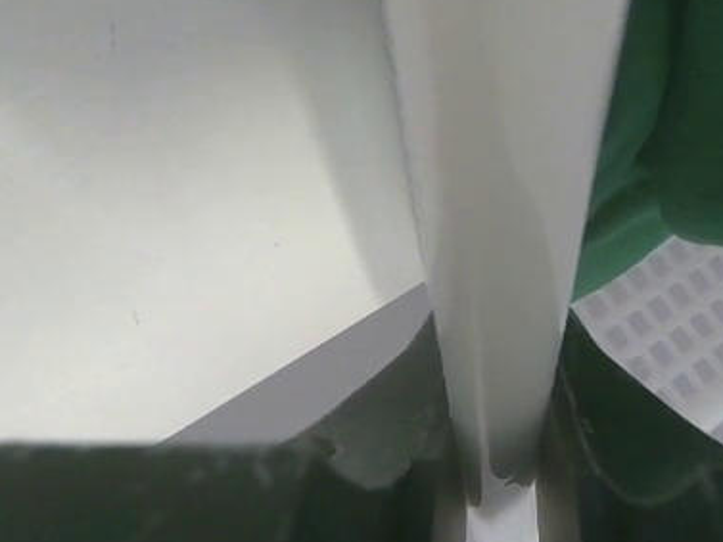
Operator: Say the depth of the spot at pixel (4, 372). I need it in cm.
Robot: ~18.8 cm
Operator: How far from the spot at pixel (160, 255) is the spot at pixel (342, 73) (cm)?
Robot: ~6.1 cm
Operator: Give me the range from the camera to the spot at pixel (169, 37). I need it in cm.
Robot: ~13.8 cm
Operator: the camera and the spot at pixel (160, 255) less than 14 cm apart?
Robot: no
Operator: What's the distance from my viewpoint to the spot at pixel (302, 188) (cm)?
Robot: ~19.5 cm
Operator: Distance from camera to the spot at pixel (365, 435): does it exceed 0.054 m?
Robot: yes
